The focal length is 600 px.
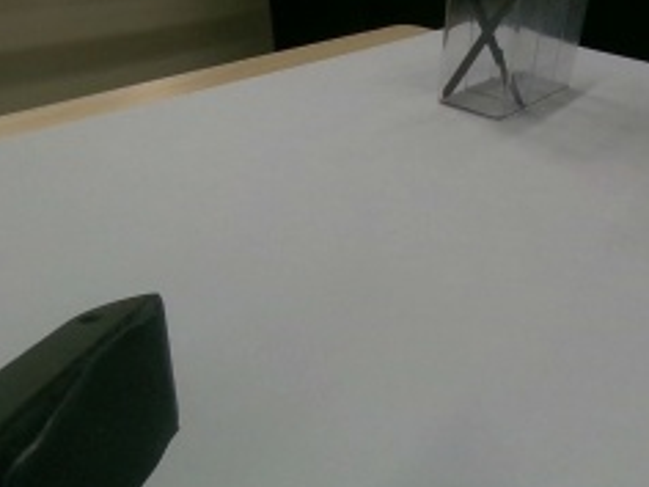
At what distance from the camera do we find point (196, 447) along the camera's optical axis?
195mm

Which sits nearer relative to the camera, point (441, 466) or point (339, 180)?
point (441, 466)

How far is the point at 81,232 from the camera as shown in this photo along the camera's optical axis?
1.007 feet

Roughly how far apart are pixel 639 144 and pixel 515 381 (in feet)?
0.91

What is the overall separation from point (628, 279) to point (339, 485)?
0.18 metres

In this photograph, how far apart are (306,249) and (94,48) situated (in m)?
1.42

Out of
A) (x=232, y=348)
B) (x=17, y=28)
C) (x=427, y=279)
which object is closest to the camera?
(x=232, y=348)

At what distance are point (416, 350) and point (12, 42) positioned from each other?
1454 millimetres

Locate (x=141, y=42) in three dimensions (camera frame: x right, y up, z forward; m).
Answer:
(-0.450, 0.502, 1.592)

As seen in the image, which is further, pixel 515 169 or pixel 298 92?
pixel 298 92

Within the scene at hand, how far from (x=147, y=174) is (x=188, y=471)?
0.21 m

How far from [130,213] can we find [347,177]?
0.12 m

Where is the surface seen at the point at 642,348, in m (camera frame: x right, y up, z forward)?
(0.131, -0.043, 0.228)

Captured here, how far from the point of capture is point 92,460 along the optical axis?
68 millimetres

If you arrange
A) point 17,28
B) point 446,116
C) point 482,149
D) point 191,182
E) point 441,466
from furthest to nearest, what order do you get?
1. point 17,28
2. point 446,116
3. point 482,149
4. point 191,182
5. point 441,466

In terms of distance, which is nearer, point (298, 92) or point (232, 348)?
point (232, 348)

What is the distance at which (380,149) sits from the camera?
0.39m

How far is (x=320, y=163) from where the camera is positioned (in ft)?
1.23

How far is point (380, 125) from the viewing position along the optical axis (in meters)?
0.43

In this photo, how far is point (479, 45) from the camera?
0.43 m

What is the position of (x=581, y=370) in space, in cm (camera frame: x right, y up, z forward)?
(10.0, -4.9, 21.9)

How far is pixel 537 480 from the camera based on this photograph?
17.8 centimetres

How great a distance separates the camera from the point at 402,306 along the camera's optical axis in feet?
0.84
